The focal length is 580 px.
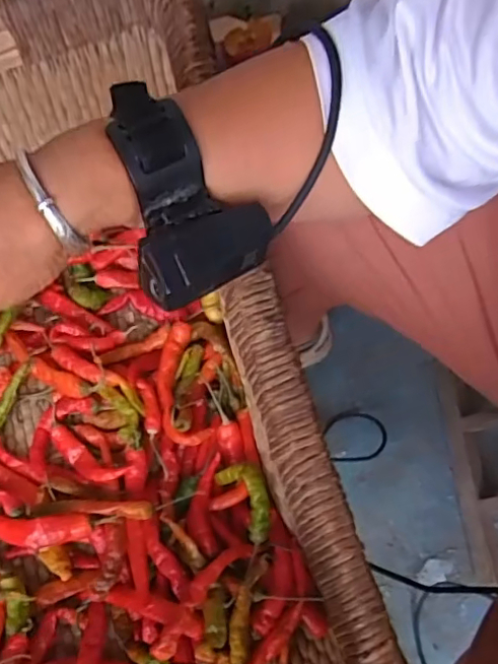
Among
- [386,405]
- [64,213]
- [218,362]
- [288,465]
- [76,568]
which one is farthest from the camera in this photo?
[386,405]

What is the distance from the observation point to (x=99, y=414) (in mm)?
428

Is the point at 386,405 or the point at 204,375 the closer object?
the point at 204,375

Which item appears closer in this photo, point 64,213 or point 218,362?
point 64,213

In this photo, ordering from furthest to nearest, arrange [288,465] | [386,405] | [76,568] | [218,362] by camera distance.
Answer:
[386,405]
[218,362]
[76,568]
[288,465]

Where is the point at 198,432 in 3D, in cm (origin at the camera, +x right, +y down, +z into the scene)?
(-3.8, 7.6, 41.6)

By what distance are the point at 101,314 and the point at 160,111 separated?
0.210 meters

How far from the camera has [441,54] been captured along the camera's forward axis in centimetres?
30.5

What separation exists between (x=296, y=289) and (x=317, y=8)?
21.33 inches

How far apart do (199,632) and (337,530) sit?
12.6 centimetres

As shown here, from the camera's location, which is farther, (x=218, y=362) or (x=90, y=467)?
(x=218, y=362)

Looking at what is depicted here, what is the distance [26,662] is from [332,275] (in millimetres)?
346

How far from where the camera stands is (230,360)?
17.11 inches

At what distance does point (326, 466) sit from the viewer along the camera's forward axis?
1.034 feet

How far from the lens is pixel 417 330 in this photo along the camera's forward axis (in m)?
0.454

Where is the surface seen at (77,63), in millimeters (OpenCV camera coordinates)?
(-125, -185, 464)

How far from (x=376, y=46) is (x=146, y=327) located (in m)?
0.245

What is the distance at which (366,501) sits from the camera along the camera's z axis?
0.724 metres

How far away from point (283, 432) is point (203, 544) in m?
0.108

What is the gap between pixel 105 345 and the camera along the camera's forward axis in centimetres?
44.2

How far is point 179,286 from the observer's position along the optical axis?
0.934 feet

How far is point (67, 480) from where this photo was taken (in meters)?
0.404

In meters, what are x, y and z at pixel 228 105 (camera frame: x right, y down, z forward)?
(-0.011, -0.104, 0.309)
